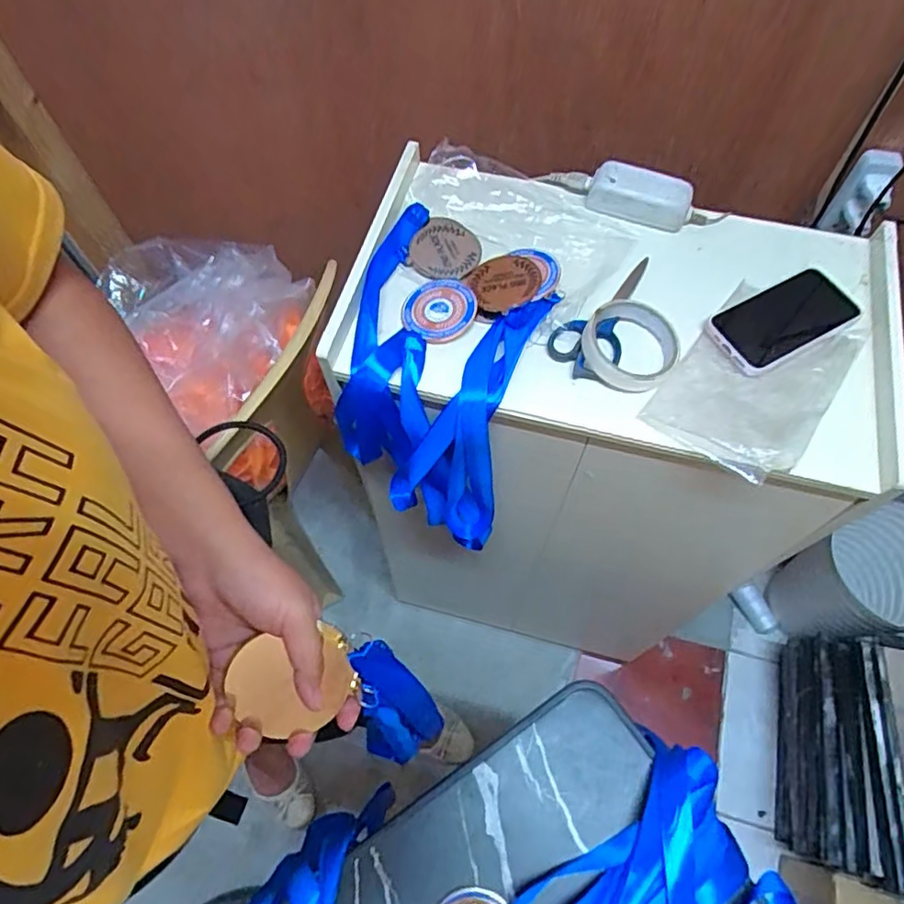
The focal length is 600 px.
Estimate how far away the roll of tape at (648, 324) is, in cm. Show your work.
Edge pixels: (580, 346), (679, 346)
Actual size ≈ 9.2 cm
Apparent size = 679 − 580 = 99 px
Depth = focal length × actual size ÷ apparent size = 600 × 9.2 ÷ 99 = 55.8 cm
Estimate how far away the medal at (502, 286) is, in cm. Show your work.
Edge pixels: (475, 297), (538, 266)
Actual size ≈ 7.0 cm
Apparent size = √((538 − 475)² + (297 − 266)²) = 70 px
Depth = focal length × actual size ÷ apparent size = 600 × 7.0 ÷ 70 = 60.0 cm
